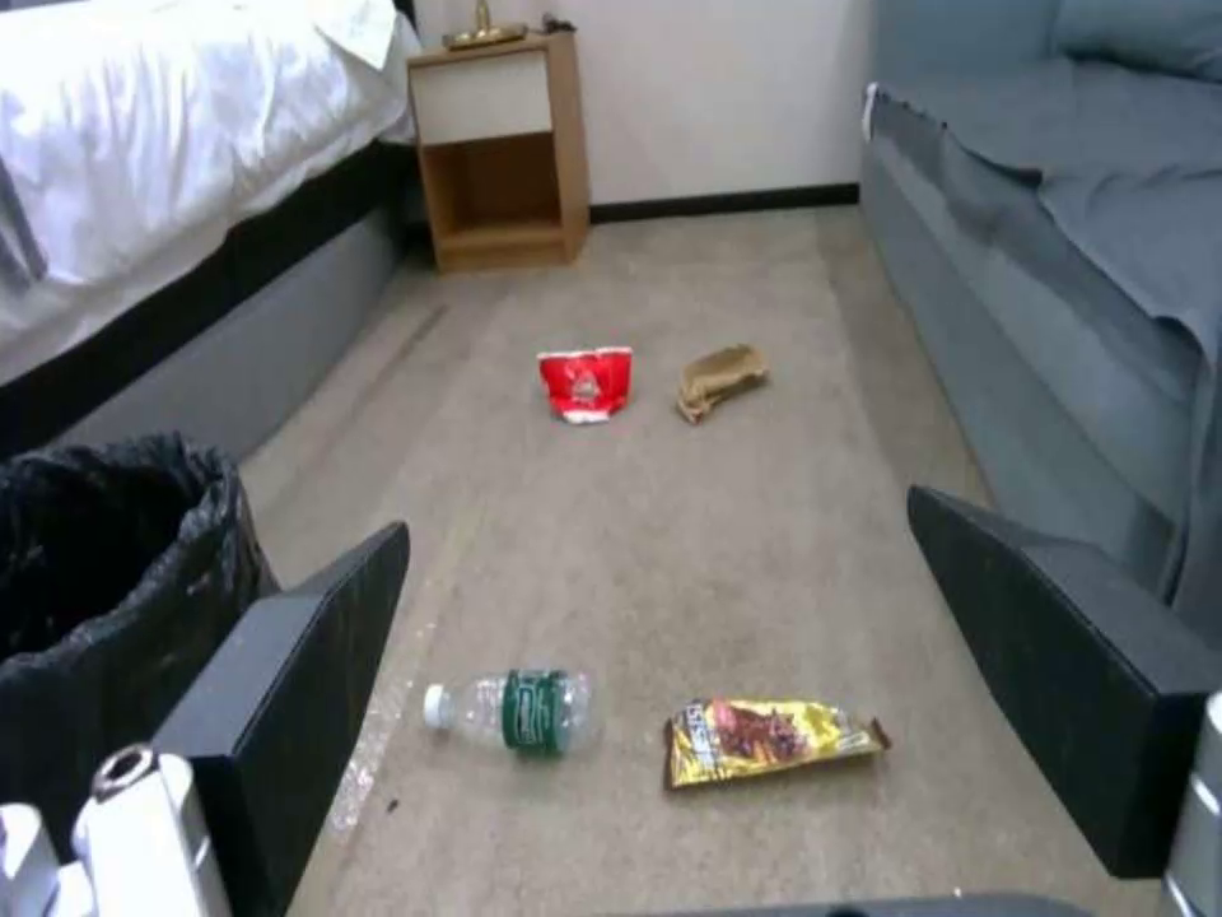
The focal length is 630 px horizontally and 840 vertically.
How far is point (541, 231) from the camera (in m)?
1.769
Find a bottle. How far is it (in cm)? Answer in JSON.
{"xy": [536, 711], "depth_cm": 60.3}
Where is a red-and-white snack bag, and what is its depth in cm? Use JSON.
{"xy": [587, 383], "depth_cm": 110.8}
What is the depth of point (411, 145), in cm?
186.1
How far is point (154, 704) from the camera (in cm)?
42.1
